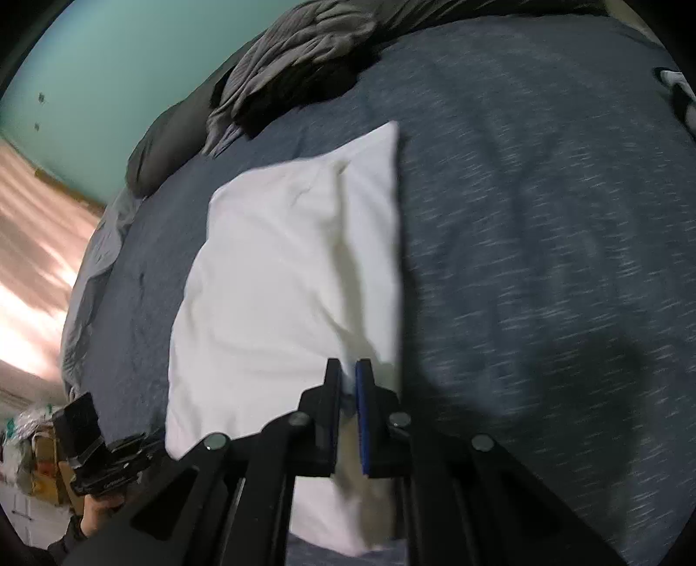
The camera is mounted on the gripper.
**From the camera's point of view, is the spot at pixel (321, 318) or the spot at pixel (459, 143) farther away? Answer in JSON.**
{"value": "spot at pixel (459, 143)"}

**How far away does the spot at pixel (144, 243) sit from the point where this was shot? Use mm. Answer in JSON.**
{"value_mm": 626}

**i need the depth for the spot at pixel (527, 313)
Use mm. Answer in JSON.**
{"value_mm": 117}

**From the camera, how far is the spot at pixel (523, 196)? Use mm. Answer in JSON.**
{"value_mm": 140}

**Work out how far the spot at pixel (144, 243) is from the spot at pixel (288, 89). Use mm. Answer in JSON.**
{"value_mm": 601}

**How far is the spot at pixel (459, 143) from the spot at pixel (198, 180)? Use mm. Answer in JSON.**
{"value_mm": 599}

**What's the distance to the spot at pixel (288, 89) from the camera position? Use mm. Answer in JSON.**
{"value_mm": 374}

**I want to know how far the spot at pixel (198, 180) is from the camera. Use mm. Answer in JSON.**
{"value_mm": 538}

